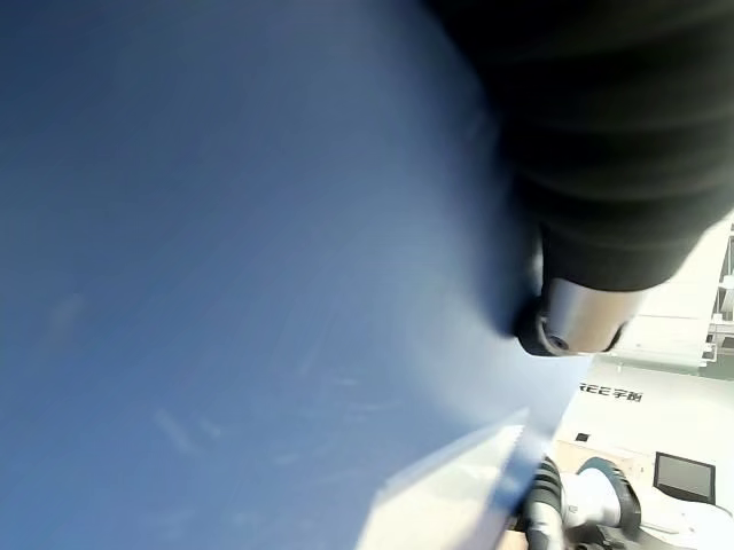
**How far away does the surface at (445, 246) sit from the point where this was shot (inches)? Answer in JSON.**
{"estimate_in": 3.4}

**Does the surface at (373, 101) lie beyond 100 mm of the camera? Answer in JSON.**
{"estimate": false}

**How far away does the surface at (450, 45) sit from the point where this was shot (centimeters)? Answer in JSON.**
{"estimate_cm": 6.1}

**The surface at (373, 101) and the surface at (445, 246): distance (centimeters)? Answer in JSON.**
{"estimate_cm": 4.0}

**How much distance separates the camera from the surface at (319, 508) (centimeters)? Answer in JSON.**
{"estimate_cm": 9.7}

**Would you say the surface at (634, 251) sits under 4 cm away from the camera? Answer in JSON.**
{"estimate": false}

